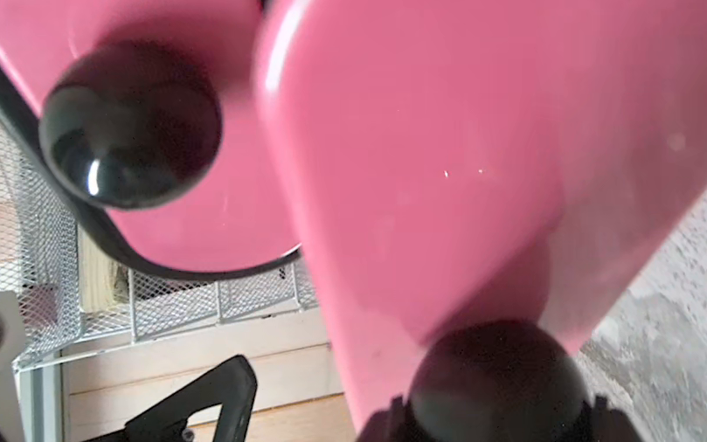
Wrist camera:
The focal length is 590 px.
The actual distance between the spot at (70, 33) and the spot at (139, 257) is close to 0.086 m.
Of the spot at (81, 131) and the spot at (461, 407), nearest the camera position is the spot at (461, 407).
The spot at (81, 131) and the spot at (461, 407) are 0.084 m apart.
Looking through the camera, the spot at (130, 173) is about 0.125 m away.
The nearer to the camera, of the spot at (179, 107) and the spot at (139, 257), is the spot at (179, 107).
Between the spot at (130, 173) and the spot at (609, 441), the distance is 0.096 m.
